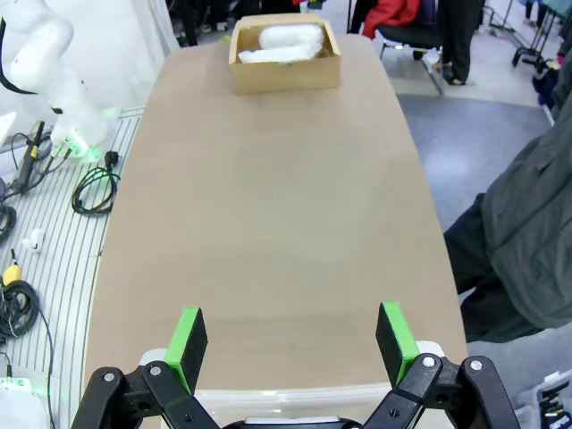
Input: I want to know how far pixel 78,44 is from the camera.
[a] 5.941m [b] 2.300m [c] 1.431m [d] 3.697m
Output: c
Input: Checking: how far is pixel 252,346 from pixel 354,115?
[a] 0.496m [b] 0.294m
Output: a
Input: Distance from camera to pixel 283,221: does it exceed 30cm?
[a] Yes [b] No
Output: a
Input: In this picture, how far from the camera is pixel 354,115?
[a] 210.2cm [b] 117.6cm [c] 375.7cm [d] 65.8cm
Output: d
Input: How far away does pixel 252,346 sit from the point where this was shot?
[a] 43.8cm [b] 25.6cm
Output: a
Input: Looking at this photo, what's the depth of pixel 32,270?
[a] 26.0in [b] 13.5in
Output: a
